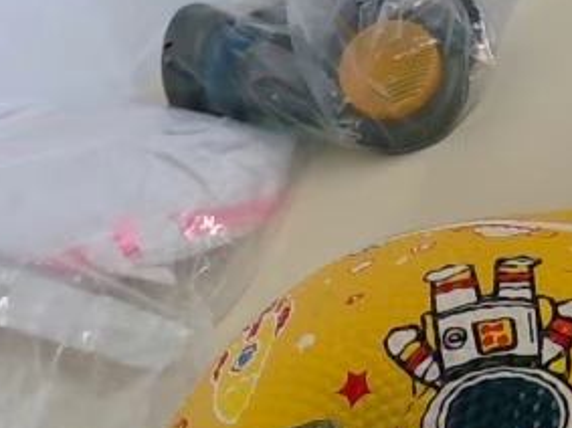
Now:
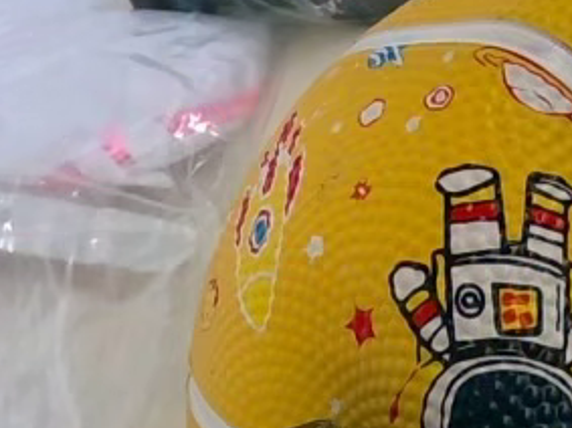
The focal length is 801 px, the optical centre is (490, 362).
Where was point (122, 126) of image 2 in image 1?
[135, 220]
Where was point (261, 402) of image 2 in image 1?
out of view
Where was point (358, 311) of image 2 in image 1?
moved
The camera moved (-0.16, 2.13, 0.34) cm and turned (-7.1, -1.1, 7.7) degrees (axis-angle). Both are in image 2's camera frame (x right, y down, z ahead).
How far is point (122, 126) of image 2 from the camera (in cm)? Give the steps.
Same point in image 1: (135, 220)
Lens distortion: too large to triangulate
Estimated depth ≈ 41.8 cm
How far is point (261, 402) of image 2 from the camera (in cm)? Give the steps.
Same point in image 1: out of view, so can't triangulate
Estimated depth ≈ 11.3 cm
